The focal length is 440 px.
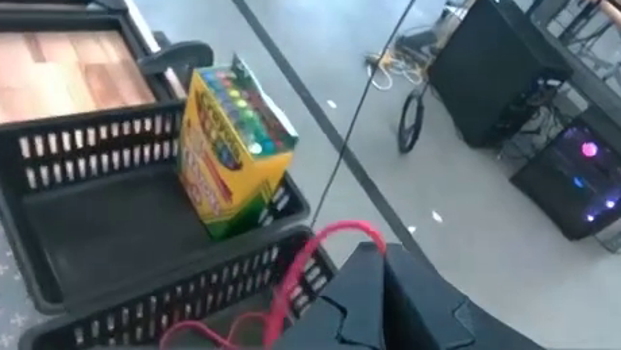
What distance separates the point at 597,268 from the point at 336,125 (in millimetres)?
1503

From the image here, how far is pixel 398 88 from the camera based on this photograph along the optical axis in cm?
241.1

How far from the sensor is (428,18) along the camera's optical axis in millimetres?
3157

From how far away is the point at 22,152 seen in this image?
0.259 m

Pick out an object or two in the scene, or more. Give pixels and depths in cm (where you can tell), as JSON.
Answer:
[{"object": "red rubber band", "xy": [288, 284]}, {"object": "crayon box", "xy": [234, 149], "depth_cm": 25.1}]

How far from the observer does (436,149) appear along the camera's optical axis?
218.7cm

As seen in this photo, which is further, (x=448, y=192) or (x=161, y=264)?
(x=448, y=192)

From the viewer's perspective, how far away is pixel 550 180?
215.4cm

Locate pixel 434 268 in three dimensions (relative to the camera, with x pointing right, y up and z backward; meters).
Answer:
(0.490, -0.368, -1.684)

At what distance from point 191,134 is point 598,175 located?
225.0cm

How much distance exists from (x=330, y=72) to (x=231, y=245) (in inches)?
82.99

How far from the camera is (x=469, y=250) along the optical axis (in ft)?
5.942

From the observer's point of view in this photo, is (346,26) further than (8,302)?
Yes

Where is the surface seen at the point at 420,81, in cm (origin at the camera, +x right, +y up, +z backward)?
(64.9, 54.5, -252.9)

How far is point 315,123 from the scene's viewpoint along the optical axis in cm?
197.2

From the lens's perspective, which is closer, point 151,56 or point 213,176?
point 213,176

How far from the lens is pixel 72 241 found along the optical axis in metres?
0.273

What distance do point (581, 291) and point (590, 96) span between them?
3.109 feet
